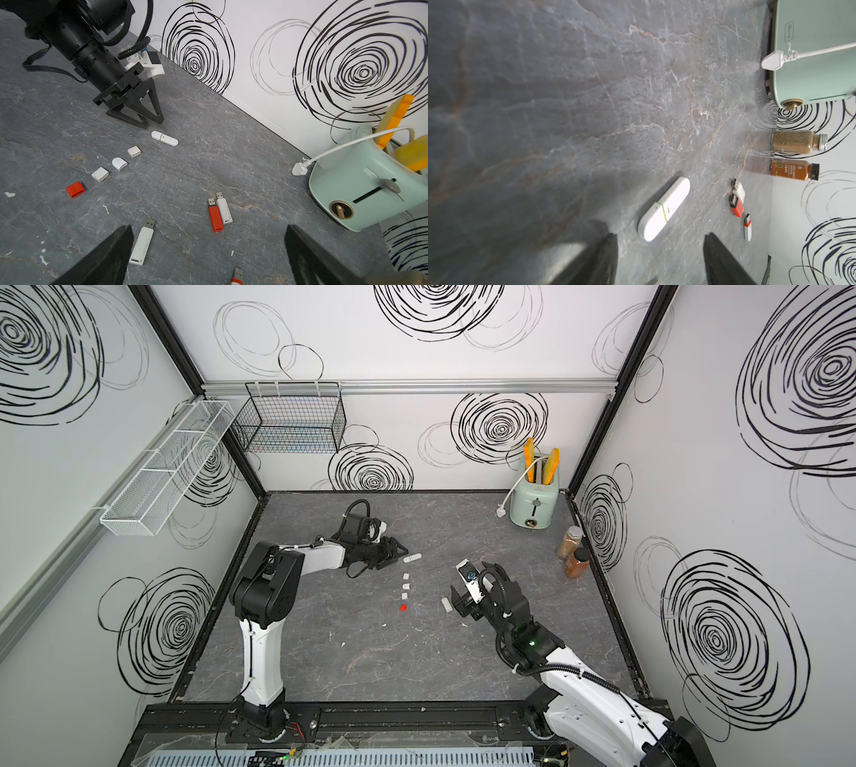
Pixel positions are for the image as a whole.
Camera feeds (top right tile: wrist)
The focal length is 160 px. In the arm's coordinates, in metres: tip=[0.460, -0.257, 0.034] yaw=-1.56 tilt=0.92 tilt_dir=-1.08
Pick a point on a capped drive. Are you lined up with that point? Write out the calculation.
Capped drive: at (664, 208)
Where the gripper would land, going straight down: (637, 226)
Error right in the image ≈ 0.022 m
Error up in the image ≈ 0.006 m
Image right, in the arm's axes = (cos(yaw), sin(yaw)) = (cos(-1.56), sin(-1.56)) = (0.011, -1.000)
Image up, in the arm's axes = (-sin(yaw), cos(yaw)) = (1.000, 0.011)
Move = error right × image right + error up × image up = 0.022 × (0.011, -1.000) + 0.006 × (1.000, 0.011) = (0.006, -0.022) m
New position = tip + move = (0.460, -0.257) + (0.006, -0.022) = (0.466, -0.279) m
Length of the move = √(0.006² + (-0.022)²) = 0.023 m
Lined up (within 0.02 m)? 0.023 ≥ 0.02, so no
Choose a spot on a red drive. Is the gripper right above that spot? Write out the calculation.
Red drive: at (736, 206)
Where the gripper would land, going straight down: (637, 226)
Error right in the image ≈ 0.190 m
Error up in the image ≈ -0.047 m (as if seen from straight overhead; perspective puts the point's pixel above the landing spot)
Image right, in the arm's axes = (cos(yaw), sin(yaw)) = (cos(-1.56), sin(-1.56)) = (0.011, -1.000)
Image up, in the arm's axes = (-sin(yaw), cos(yaw)) = (1.000, 0.011)
Move = error right × image right + error up × image up = 0.190 × (0.011, -1.000) + (-0.047) × (1.000, 0.011) = (-0.045, -0.191) m
New position = tip + move = (0.460, -0.257) + (-0.045, -0.191) = (0.415, -0.448) m
Length of the move = √((-0.045)² + (-0.191)²) = 0.196 m
Lined up (within 0.02 m)? 0.196 ≥ 0.02, so no
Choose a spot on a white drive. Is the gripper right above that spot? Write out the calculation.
White drive: at (739, 189)
Where the gripper would land, going straight down: (637, 226)
Error right in the image ≈ 0.202 m
Error up in the image ≈ -0.026 m (as if seen from straight overhead; perspective puts the point's pixel above the landing spot)
Image right, in the arm's axes = (cos(yaw), sin(yaw)) = (cos(-1.56), sin(-1.56)) = (0.011, -1.000)
Image up, in the arm's axes = (-sin(yaw), cos(yaw)) = (1.000, 0.011)
Move = error right × image right + error up × image up = 0.202 × (0.011, -1.000) + (-0.026) × (1.000, 0.011) = (-0.024, -0.202) m
New position = tip + move = (0.460, -0.257) + (-0.024, -0.202) = (0.436, -0.459) m
Length of the move = √((-0.024)² + (-0.202)²) = 0.203 m
Lined up (within 0.02 m)? 0.203 ≥ 0.02, so no
